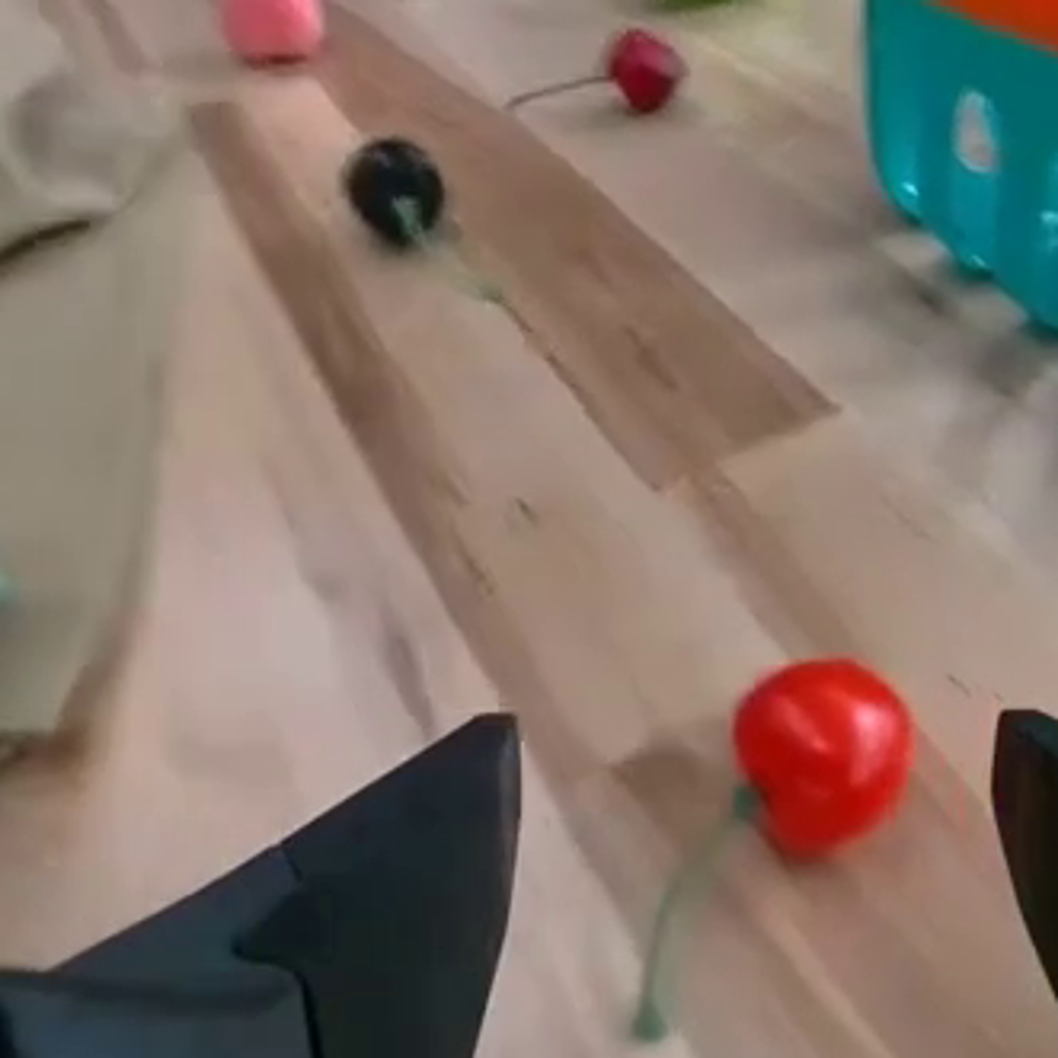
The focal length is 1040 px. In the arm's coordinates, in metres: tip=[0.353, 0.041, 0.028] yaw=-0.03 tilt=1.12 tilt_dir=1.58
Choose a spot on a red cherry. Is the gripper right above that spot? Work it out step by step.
Red cherry: pixel (823, 752)
Where the gripper would land: (772, 922)
Gap right in the image ≈ 0.007 m
Gap up in the image ≈ 0.013 m
Image right, in the arm's axes = (cos(yaw), sin(yaw)) = (cos(-0.03), sin(-0.03)) = (1.000, -0.030)
Image up, in the arm's axes = (-sin(yaw), cos(yaw)) = (0.030, 1.000)
Move = gap right · image right + gap up · image up = 0.007 · (1.000, -0.030) + 0.013 · (0.030, 1.000) = (0.007, 0.013) m
New position = tip + move = (0.353, 0.041) + (0.007, 0.013) = (0.360, 0.054) m
Length of the move = √(0.007² + 0.013²) = 0.015 m
Lined up (within 0.02 m)? 0.015 < 0.02, so yes
